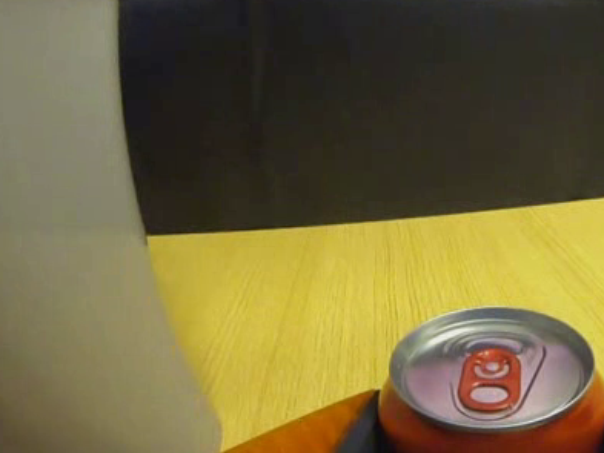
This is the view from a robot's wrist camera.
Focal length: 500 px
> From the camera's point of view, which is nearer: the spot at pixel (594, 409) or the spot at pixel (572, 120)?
the spot at pixel (594, 409)
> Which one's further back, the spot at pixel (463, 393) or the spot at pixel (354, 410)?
the spot at pixel (354, 410)
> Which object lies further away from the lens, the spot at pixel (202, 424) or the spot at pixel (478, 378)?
the spot at pixel (202, 424)
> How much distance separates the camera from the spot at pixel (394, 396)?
~119 mm
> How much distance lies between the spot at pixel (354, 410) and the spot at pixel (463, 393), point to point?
~37 mm
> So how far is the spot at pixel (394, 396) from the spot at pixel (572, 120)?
~400 mm
